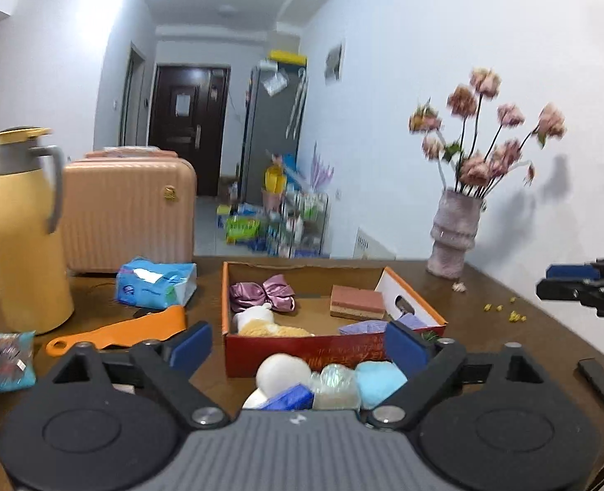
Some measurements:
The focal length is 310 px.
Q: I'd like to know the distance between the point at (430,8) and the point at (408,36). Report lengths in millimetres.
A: 220 millimetres.
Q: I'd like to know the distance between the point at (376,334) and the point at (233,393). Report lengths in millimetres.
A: 199 millimetres.
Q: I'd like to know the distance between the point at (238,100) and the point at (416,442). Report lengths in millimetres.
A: 4942 millimetres.
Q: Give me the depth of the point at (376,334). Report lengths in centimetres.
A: 39.0 centimetres.
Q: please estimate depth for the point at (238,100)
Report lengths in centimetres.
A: 433.0 centimetres.
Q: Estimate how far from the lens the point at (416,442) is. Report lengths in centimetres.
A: 5.1 centimetres.
